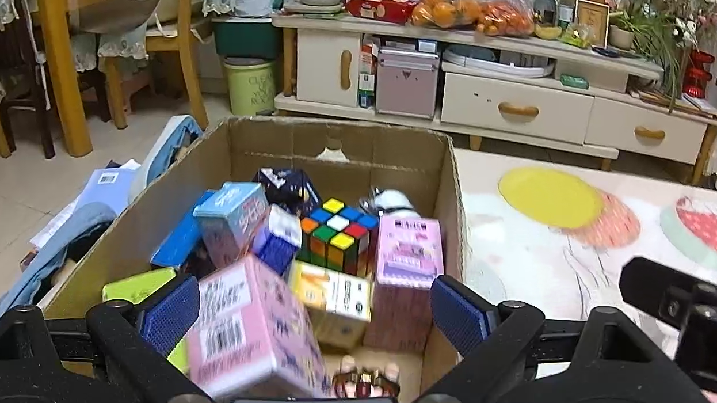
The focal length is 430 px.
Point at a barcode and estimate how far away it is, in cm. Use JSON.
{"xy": [222, 338], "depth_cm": 15.7}
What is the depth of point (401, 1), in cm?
127.6
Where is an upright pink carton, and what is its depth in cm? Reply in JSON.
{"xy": [407, 267], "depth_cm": 23.3}
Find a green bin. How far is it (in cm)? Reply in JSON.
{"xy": [249, 83], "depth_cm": 155.6}
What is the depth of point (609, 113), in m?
1.186
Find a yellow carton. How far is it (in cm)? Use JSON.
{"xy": [335, 302], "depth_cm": 23.2}
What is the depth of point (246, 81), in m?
1.552
